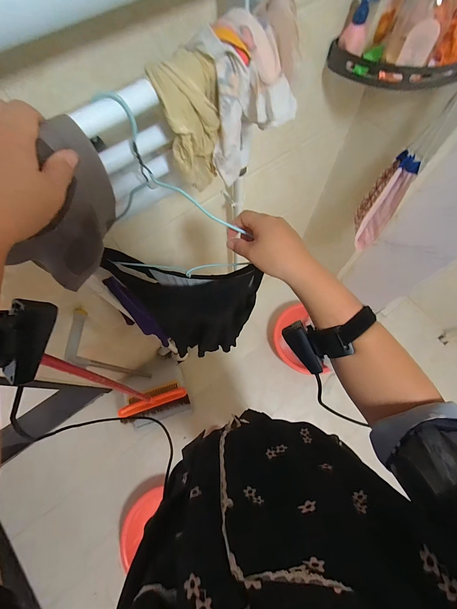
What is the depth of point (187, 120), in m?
0.292
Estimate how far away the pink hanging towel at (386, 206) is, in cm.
84.6
